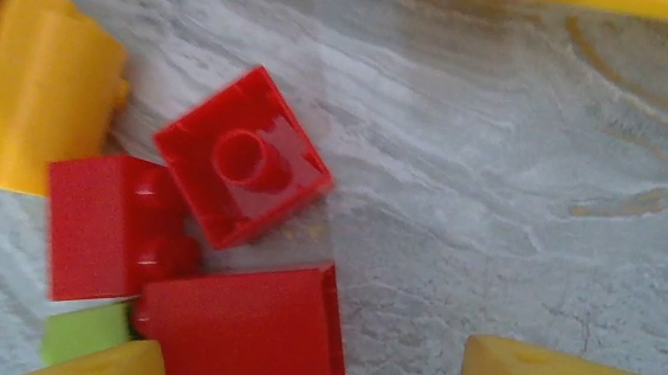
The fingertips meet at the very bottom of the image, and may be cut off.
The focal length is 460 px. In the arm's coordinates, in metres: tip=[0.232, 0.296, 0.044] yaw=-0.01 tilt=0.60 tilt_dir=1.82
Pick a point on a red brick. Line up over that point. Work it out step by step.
Red brick: pixel (242, 351)
Spot straight below the gripper: (314, 361)
Gap right in the image ≈ -0.014 m
Gap up in the image ≈ 0.002 m
Image right, in the arm's axes = (cos(yaw), sin(yaw)) = (cos(-0.01), sin(-0.01)) = (1.000, -0.010)
Image up, in the arm's axes = (-sin(yaw), cos(yaw)) = (0.010, 1.000)
Move = gap right × image right + gap up × image up = -0.014 × (1.000, -0.010) + 0.002 × (0.010, 1.000) = (-0.014, 0.002) m
New position = tip + move = (0.232, 0.296) + (-0.014, 0.002) = (0.218, 0.298) m
Length of the move = √((-0.014)² + 0.002²) = 0.014 m
Lined up before moving (within 0.02 m)? 0.014 < 0.02, so yes
